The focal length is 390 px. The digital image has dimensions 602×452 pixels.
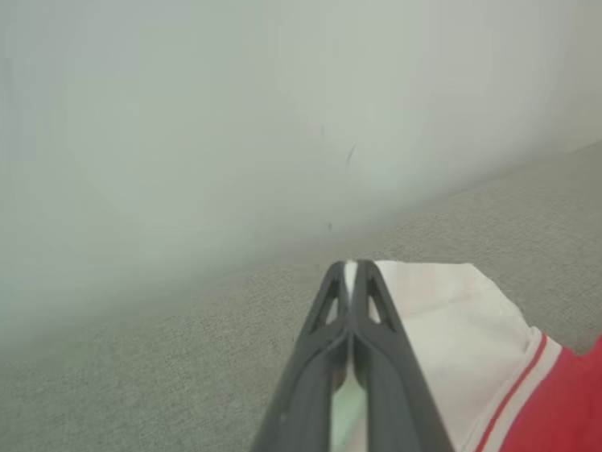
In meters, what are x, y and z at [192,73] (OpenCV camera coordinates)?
(-0.088, -0.124, 0.341)

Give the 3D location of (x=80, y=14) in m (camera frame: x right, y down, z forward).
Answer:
(-0.152, -0.146, 0.292)

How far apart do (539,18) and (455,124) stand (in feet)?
0.53

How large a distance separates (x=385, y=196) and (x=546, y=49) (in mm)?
291

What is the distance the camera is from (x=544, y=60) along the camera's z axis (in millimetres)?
501

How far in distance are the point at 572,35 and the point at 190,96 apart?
19.96 inches

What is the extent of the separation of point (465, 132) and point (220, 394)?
449mm

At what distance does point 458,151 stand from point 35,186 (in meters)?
0.47

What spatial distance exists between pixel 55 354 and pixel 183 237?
0.17 meters

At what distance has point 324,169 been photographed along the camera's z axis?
1.450ft

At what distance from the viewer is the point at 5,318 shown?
1.207 ft

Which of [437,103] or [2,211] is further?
[437,103]

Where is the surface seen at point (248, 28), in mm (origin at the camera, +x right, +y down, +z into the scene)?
(-43, -163, 341)

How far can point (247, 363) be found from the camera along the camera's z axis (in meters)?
0.23

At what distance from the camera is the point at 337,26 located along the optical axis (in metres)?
0.37

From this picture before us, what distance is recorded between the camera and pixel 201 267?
432 millimetres

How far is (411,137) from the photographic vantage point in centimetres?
47.1

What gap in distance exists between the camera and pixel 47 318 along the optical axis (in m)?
0.39

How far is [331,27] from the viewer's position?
36.9 cm

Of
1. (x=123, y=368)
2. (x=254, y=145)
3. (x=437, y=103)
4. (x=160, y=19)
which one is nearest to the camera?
(x=123, y=368)

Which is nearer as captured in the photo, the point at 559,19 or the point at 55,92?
the point at 55,92

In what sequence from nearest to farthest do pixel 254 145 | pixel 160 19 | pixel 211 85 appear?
pixel 160 19 → pixel 211 85 → pixel 254 145

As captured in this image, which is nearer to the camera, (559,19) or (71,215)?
(71,215)
